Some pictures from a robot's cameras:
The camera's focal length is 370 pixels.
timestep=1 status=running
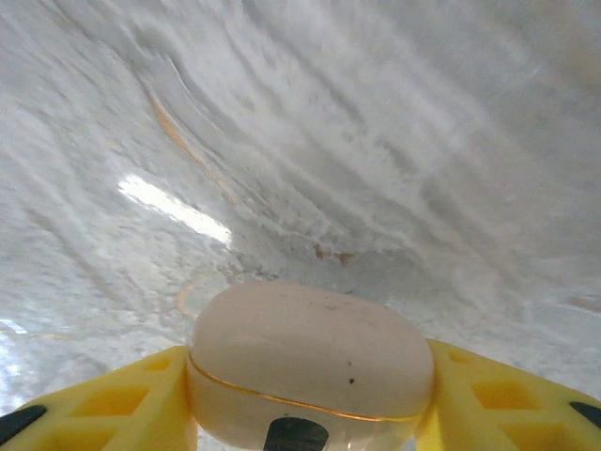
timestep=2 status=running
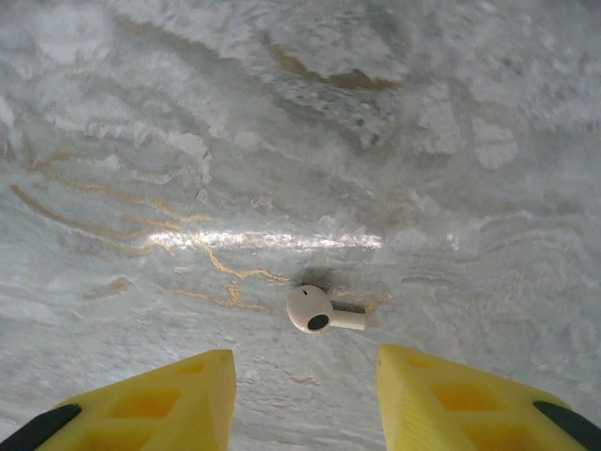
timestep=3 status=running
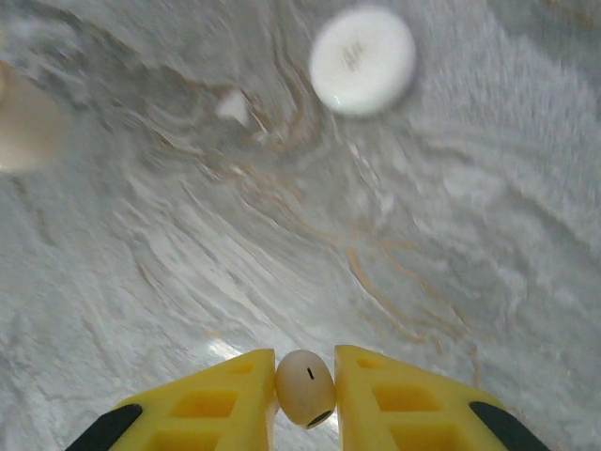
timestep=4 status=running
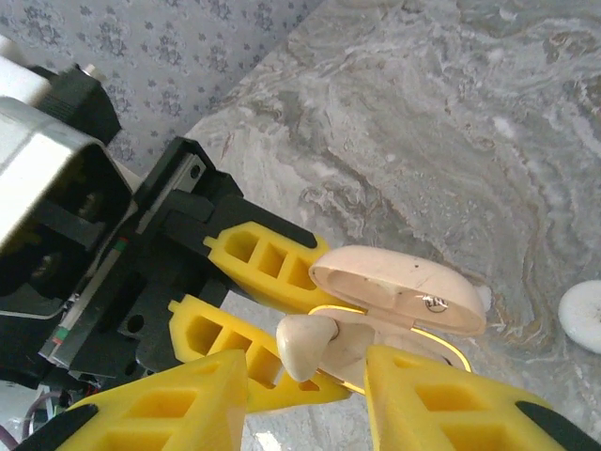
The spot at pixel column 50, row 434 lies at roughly 57 millimeters from the camera.
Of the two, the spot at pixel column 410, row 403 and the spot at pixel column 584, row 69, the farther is the spot at pixel column 584, row 69.
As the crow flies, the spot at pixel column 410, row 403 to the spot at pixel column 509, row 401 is 17 millimeters.
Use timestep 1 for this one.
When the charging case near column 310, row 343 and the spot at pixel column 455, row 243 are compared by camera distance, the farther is the spot at pixel column 455, row 243.
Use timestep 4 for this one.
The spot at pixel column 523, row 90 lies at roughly 375 millimeters from the camera.
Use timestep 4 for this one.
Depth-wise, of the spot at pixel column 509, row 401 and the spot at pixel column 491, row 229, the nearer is the spot at pixel column 509, row 401.
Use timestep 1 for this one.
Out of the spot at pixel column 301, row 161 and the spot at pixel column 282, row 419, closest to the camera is the spot at pixel column 282, row 419.
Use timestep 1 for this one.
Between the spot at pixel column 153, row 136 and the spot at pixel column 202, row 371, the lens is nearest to the spot at pixel column 202, row 371.
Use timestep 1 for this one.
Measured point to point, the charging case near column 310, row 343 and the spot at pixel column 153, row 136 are 76 millimeters apart.
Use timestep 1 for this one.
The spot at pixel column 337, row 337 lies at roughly 71 millimeters from the camera.
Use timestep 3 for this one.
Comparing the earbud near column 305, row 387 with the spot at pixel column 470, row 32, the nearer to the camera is the earbud near column 305, row 387.
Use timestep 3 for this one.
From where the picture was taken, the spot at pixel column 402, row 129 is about 172 millimeters away.
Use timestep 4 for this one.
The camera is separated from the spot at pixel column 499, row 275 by 297 millimeters.
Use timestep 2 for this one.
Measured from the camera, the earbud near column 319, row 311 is 127 millimeters away.
